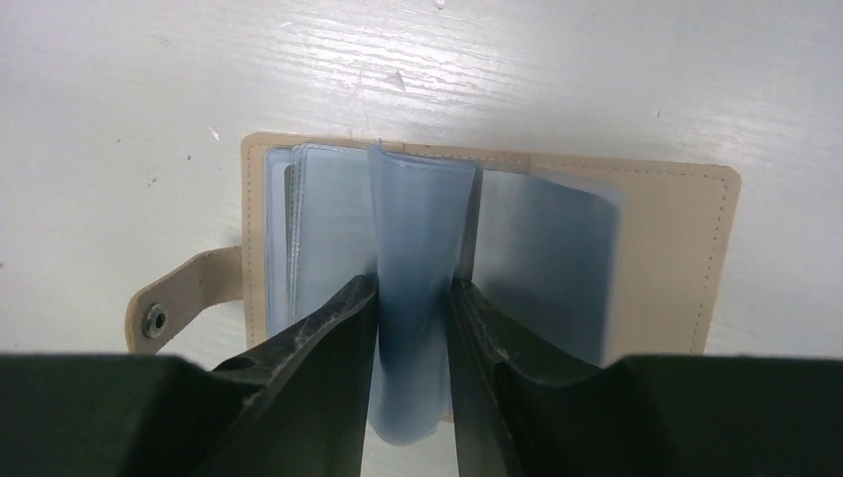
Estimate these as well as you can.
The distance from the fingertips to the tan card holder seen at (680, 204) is 10 centimetres.
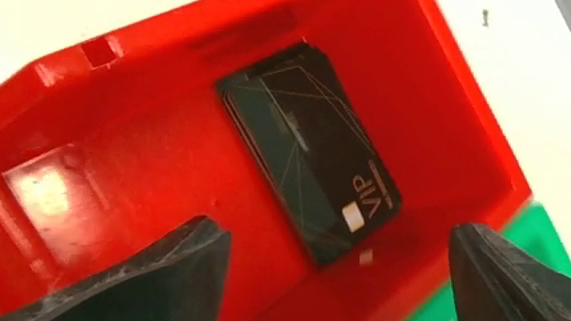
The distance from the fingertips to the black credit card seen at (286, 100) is 12 centimetres.
